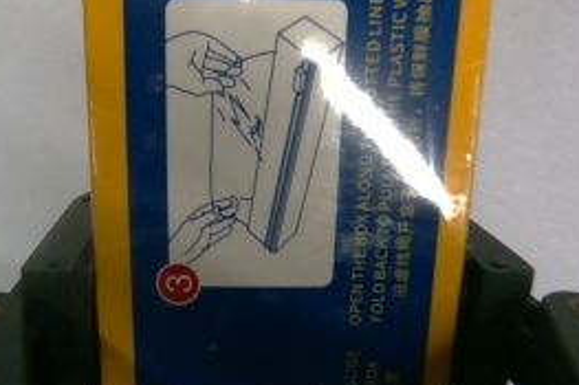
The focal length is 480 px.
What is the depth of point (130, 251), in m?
0.058
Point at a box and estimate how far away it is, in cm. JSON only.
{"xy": [285, 58], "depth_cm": 5.4}
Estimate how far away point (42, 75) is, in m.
0.111
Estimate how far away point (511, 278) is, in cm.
6.3
